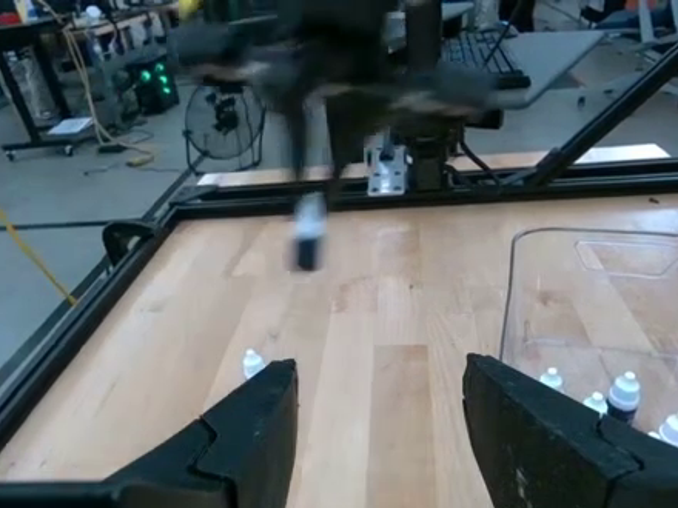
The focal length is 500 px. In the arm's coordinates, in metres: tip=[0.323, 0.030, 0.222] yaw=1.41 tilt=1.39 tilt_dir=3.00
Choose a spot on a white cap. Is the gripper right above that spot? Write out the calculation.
White cap: pixel (626, 387)
Going straight down, the gripper lands: below the image
Error right in the image: about 0.168 m
Error up in the image: about 0.166 m
Image right, in the arm's axes = (cos(yaw), sin(yaw)) = (cos(1.41), sin(1.41)) = (0.160, 0.987)
Image up, in the arm's axes = (-sin(yaw), cos(yaw)) = (-0.987, 0.160)
Move = error right * image right + error up * image up = 0.168 * (0.160, 0.987) + 0.166 * (-0.987, 0.160) = (-0.137, 0.192) m
Target = tip + move = (0.323, 0.030) + (-0.137, 0.192) = (0.186, 0.222) m
Length of the move = sqrt((-0.137)^2 + 0.192^2) = 0.236 m
Lined up (within 0.02 m)? 0.236 >= 0.02, so no
